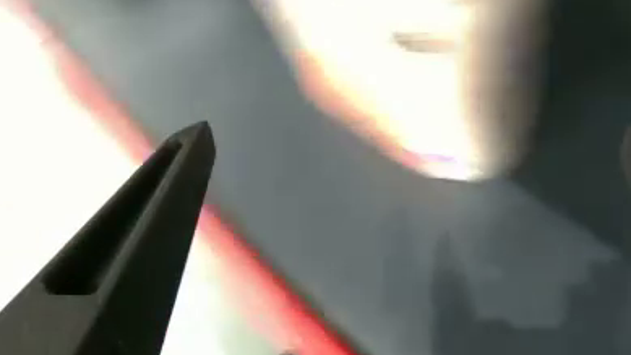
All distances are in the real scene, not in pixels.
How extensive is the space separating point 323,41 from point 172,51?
21.5cm

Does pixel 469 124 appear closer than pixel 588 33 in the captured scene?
Yes

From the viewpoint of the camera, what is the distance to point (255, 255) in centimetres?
35.5

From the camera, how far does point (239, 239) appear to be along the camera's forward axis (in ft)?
1.198

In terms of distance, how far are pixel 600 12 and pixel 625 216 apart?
6.51 inches

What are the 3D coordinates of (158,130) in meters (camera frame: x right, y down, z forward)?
(-0.122, -0.038, 0.435)

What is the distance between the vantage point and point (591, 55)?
35.6cm

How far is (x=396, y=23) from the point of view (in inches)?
9.15

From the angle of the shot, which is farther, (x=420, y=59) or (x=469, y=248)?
(x=469, y=248)

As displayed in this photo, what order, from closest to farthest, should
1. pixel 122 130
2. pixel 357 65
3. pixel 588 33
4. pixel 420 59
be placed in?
pixel 420 59 → pixel 357 65 → pixel 588 33 → pixel 122 130

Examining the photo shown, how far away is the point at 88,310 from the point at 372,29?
0.653 ft

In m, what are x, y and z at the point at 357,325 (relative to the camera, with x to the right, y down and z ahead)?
(0.026, 0.086, 0.314)

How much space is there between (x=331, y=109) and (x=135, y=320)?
12.63 inches

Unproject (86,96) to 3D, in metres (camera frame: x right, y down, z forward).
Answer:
(-0.195, -0.070, 0.479)

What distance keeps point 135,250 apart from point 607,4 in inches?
15.39

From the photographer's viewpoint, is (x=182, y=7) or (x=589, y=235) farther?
(x=182, y=7)

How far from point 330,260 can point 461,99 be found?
0.444ft

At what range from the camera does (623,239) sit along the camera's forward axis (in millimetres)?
292

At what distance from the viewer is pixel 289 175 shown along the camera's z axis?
379 millimetres

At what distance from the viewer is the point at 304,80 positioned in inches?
16.59

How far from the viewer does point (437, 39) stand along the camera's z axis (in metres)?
0.227

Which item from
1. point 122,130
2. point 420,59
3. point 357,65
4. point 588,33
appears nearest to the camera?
point 420,59

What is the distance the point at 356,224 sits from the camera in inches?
13.63
